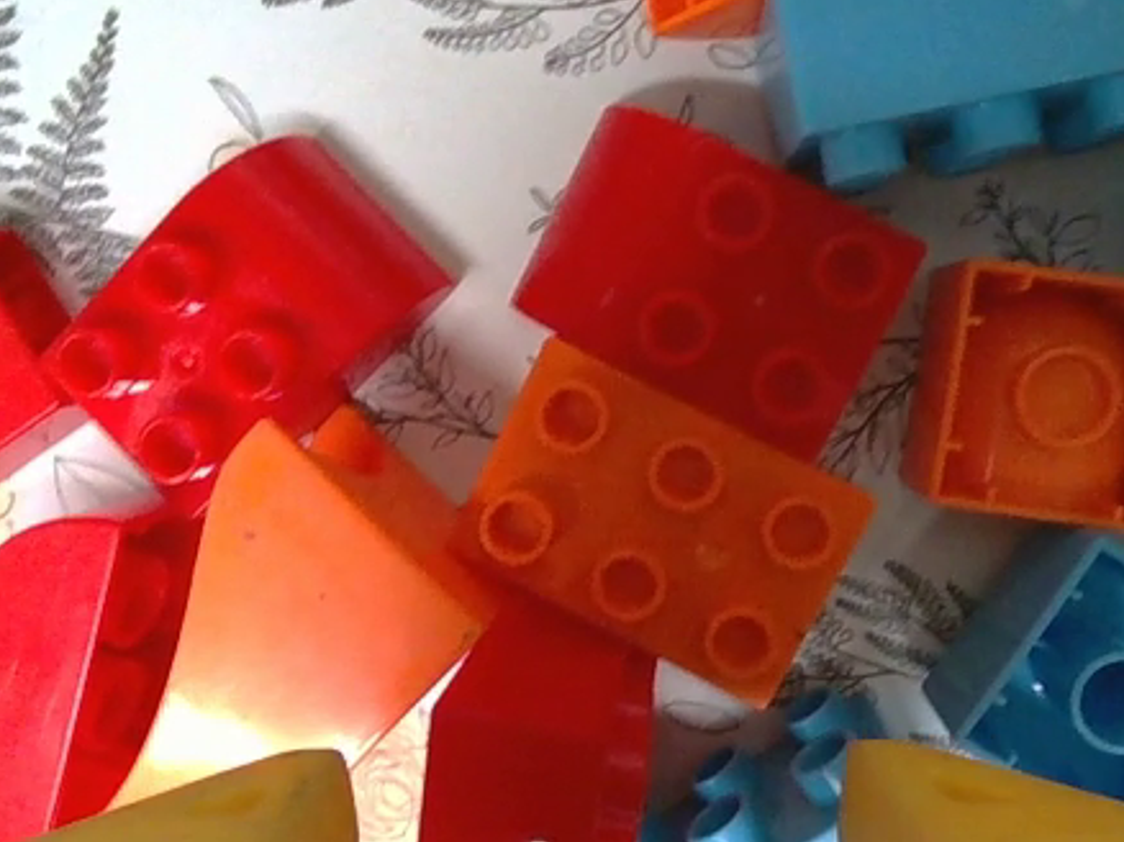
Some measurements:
Pushing the orange lego at (1061, 391) leftward: does that bring it nearer the image centre?
Answer: Yes.
If the orange lego at (1061, 391) had been mistakenly moved to exactly where the red lego at (719, 281) is, which way would it need to go back in the image, left or right?
Answer: Right.
